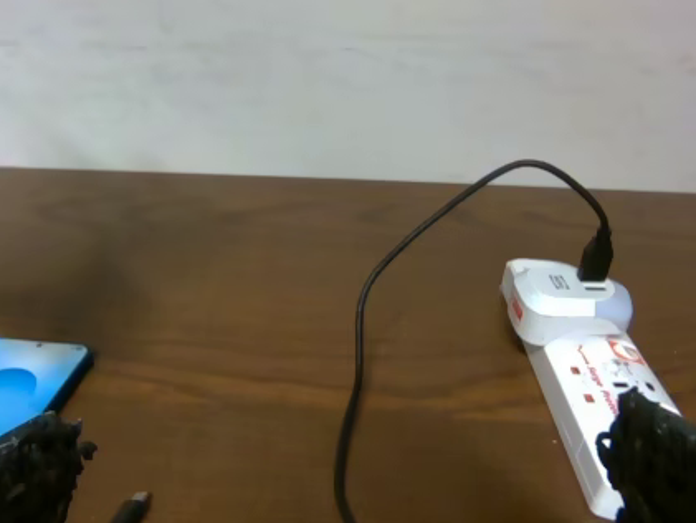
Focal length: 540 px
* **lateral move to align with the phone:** left by 18.8 centimeters
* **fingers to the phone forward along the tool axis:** 19.1 centimeters
